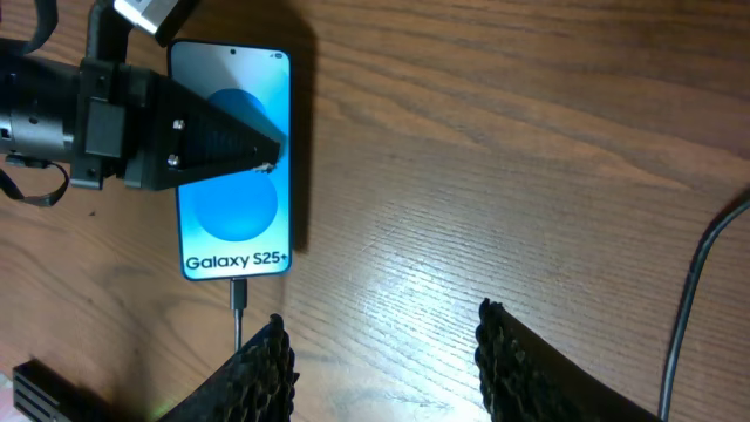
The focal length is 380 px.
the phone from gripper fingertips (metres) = 0.185
